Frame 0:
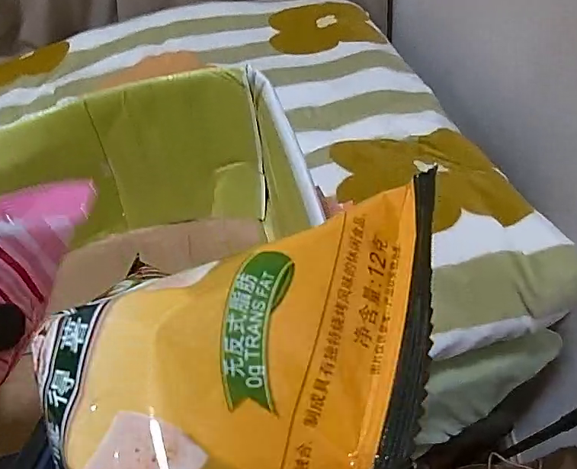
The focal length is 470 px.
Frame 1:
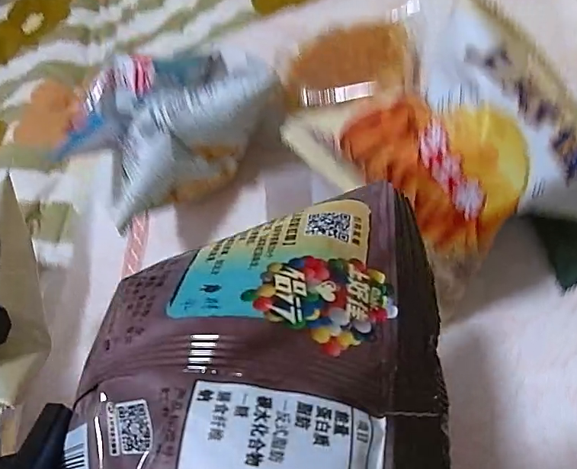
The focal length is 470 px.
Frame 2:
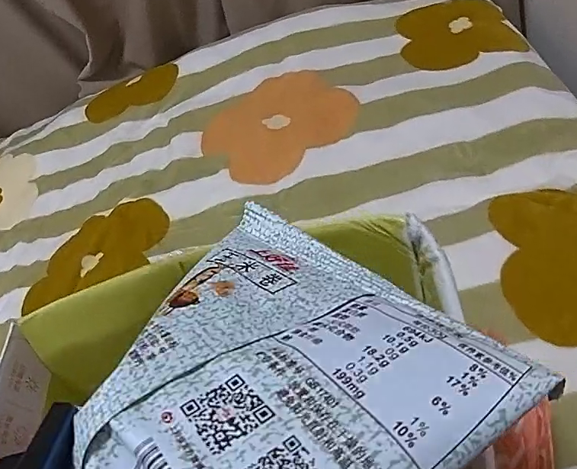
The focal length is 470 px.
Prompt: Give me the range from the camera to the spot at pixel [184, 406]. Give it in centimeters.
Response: approx. 9.2 centimetres

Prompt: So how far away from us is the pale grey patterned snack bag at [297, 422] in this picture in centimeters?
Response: approx. 8.5 centimetres

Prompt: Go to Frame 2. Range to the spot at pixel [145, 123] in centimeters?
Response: approx. 96.5 centimetres

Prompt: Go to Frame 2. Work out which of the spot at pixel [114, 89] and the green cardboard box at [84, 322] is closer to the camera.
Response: the green cardboard box at [84, 322]

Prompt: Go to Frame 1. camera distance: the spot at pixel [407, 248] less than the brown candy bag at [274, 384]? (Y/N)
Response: N

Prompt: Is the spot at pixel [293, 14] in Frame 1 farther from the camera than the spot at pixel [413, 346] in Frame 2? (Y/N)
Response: Y

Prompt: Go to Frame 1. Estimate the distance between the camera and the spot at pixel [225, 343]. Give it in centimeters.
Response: approx. 8.3 centimetres

